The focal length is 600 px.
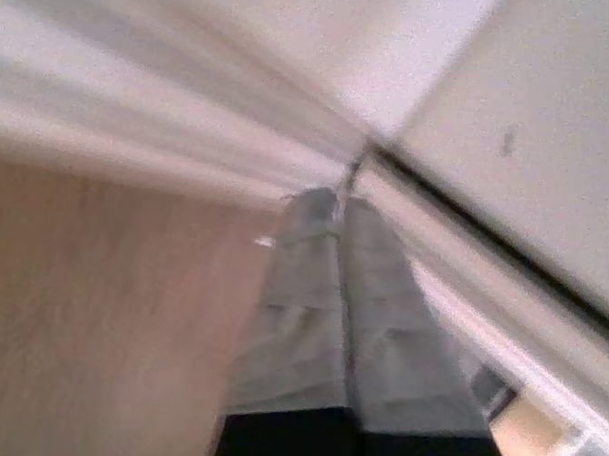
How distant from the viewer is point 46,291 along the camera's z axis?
461 mm

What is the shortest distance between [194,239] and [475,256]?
0.920 ft

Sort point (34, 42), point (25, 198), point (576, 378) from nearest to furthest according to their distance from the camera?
point (34, 42) < point (25, 198) < point (576, 378)

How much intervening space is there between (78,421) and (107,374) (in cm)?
7.0

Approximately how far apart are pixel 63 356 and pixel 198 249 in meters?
0.17

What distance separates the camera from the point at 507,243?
601 millimetres

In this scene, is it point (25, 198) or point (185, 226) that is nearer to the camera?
point (25, 198)

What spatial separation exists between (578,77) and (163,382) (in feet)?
1.94

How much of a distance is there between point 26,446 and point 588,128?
0.64 m

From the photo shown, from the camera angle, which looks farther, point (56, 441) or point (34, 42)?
point (56, 441)

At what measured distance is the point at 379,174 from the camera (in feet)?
2.10

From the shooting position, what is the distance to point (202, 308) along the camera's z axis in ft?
2.33

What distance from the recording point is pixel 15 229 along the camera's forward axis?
15.60 inches

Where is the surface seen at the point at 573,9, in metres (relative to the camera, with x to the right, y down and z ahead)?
(0.268, -0.218, 0.605)

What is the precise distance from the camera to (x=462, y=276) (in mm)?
582

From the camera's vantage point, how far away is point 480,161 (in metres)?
0.62

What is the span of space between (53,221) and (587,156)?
48.7 cm

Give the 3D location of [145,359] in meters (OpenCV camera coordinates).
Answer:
(-0.185, 0.154, 0.675)

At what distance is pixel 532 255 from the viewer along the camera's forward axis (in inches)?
23.22

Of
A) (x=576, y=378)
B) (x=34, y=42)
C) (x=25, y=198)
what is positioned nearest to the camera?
(x=34, y=42)

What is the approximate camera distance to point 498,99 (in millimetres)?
627

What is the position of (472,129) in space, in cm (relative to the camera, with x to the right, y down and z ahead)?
(17.6, -10.3, 63.4)
